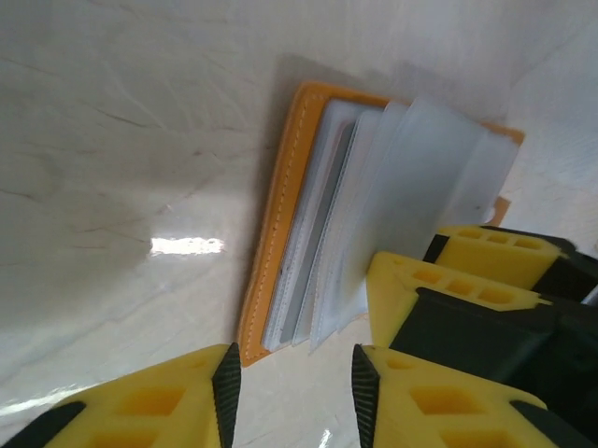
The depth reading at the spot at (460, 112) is 16 centimeters.
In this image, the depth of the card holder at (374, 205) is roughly 14 centimeters.
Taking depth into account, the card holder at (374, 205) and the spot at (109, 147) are 9 centimeters apart.
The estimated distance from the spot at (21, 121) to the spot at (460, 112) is 16 centimeters.
